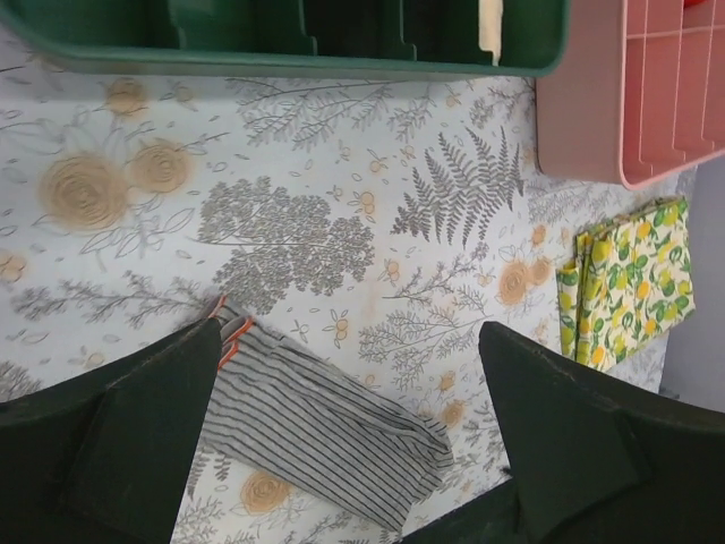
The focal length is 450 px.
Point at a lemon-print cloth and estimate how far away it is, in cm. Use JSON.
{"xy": [625, 286], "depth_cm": 52.6}
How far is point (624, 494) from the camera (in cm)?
7.1
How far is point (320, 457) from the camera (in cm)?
34.5
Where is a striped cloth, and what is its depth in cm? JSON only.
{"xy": [288, 414], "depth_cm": 32.5}
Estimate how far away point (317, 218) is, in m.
0.31
